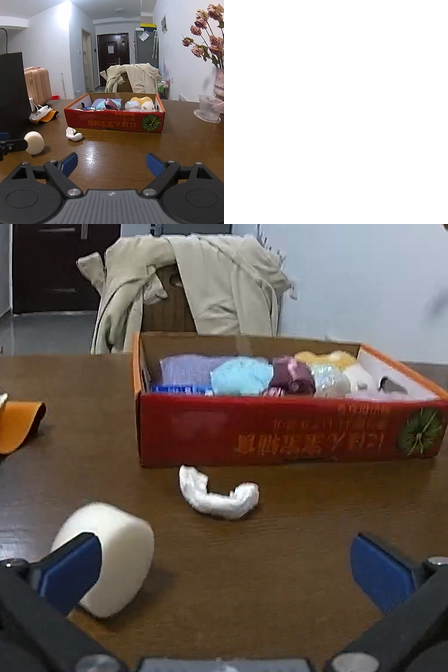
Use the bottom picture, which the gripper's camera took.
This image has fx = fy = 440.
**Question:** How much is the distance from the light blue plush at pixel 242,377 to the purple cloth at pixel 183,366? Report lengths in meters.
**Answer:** My estimate is 0.102 meters.

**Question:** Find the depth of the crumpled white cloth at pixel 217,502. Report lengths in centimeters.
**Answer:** That's 32.7 centimeters.

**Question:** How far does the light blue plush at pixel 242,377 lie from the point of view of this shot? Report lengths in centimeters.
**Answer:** Depth: 46.1 centimeters.

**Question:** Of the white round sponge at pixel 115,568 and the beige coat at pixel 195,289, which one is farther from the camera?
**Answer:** I think the beige coat.

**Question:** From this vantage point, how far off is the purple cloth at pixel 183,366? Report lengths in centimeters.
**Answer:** Its depth is about 53.2 centimeters.

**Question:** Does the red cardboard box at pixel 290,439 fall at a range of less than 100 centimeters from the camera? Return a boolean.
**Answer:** True

